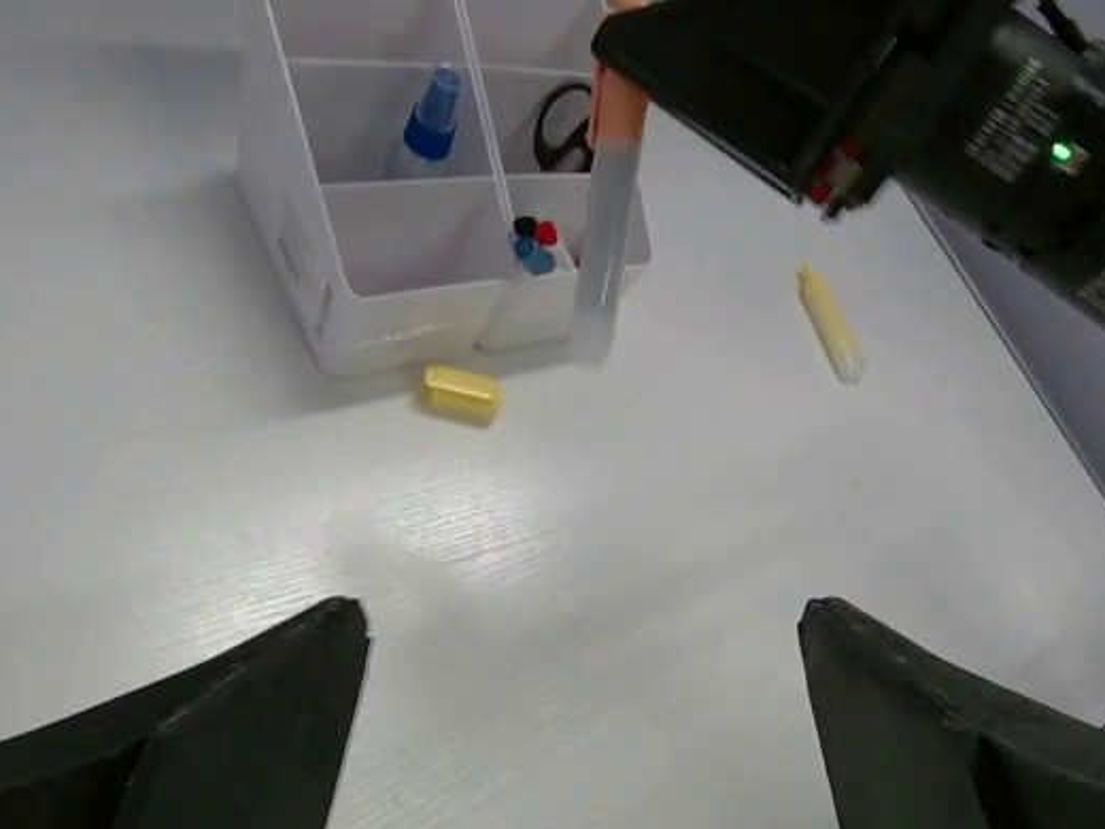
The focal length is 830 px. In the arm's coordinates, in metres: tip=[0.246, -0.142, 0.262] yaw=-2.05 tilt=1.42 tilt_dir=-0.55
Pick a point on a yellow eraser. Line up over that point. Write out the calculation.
Yellow eraser: at (453, 392)
Spot straight below the gripper: (339, 826)
Error right in the image ~ 0.022 m
Error up in the image ~ 0.219 m
Image right, in the arm's axes = (cos(yaw), sin(yaw)) = (cos(-2.05), sin(-2.05)) = (-0.461, -0.887)
Image up, in the arm's axes = (-sin(yaw), cos(yaw)) = (0.887, -0.461)
Move = error right * image right + error up * image up = 0.022 * (-0.461, -0.887) + 0.219 * (0.887, -0.461) = (0.184, -0.120) m
Goal = tip + move = (0.246, -0.142) + (0.184, -0.120) = (0.430, -0.262) m
Distance to move = sqrt(0.184**2 + (-0.120)**2) = 0.220 m
Lined up already (within 0.02 m)? 0.220 >= 0.02, so no
